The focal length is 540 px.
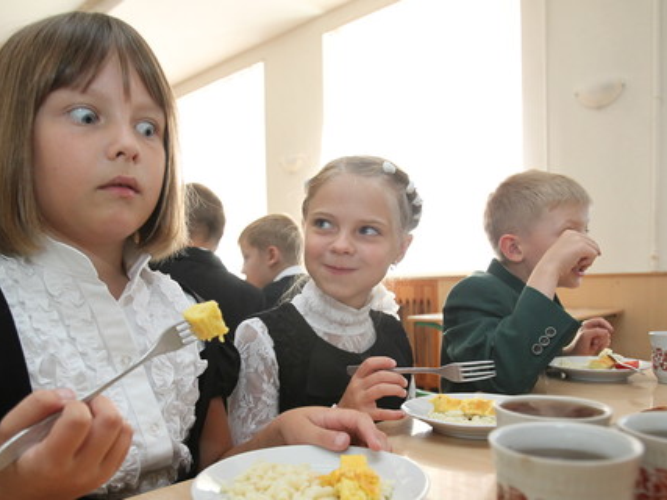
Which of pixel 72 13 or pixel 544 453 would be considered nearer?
pixel 544 453

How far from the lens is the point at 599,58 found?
3927mm

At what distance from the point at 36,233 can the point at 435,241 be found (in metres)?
4.19

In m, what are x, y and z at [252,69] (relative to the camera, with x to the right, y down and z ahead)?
(-1.01, -2.24, 6.63)

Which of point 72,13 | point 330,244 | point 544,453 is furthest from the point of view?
point 330,244

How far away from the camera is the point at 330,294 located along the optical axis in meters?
1.45

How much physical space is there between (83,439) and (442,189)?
4416 millimetres

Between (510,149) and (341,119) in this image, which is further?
(341,119)

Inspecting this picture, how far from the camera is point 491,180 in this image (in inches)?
175

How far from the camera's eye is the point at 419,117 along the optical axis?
492cm

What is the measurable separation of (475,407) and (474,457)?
161mm

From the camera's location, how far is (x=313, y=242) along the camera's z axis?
4.72ft

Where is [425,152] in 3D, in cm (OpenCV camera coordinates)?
(83, -88, 487)

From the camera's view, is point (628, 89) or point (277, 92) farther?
point (277, 92)

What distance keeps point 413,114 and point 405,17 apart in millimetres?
946

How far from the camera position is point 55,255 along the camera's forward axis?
89cm

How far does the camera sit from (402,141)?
5.06m

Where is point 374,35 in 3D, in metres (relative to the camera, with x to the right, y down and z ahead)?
(0.40, -2.14, 5.34)

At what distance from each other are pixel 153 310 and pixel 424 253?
405cm

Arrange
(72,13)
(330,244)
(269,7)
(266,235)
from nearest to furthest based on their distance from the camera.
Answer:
(72,13) → (330,244) → (266,235) → (269,7)

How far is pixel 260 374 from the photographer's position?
137cm

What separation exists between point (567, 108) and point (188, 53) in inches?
183

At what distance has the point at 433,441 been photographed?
91 centimetres
